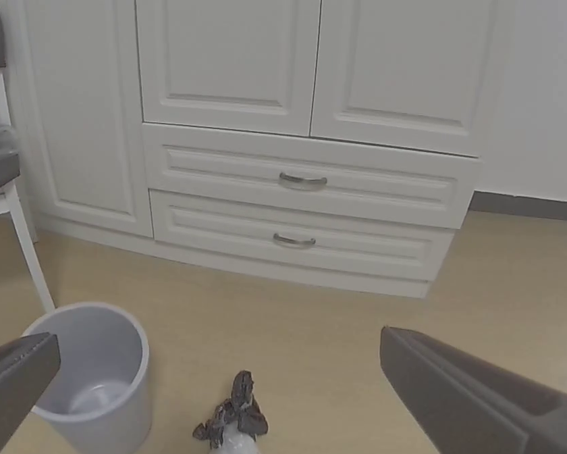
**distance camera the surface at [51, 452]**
Looks like 53.4 centimeters.

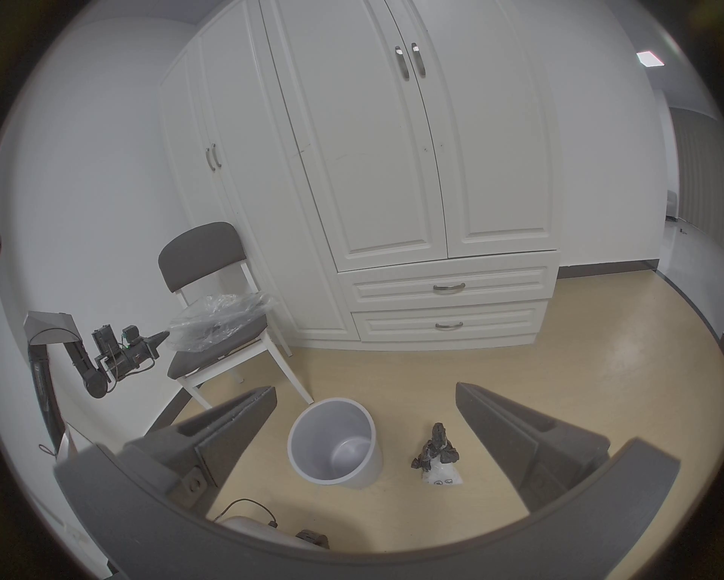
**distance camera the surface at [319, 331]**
Looks like 96.1 centimeters.

